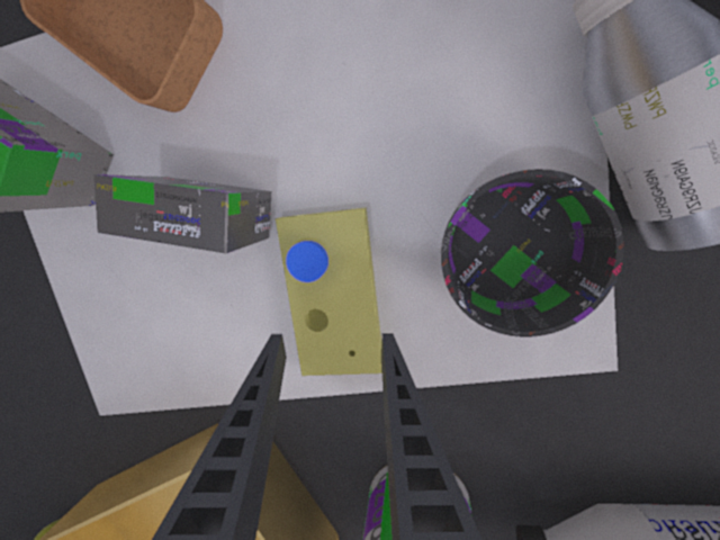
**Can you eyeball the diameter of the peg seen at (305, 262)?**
about 2.3 centimetres

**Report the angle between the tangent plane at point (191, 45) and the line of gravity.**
about 1°

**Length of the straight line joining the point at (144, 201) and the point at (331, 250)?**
about 9.4 centimetres

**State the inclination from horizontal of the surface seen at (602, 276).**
about 87°

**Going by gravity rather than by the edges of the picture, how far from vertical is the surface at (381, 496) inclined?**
about 0°

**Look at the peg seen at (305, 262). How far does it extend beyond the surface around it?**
about 0.7 centimetres

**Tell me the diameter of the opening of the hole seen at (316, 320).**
about 1.5 centimetres

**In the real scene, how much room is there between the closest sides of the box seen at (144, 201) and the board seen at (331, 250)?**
about 0.7 centimetres

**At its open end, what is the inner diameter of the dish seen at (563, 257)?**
about 7.3 centimetres

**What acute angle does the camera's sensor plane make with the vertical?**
about 74°

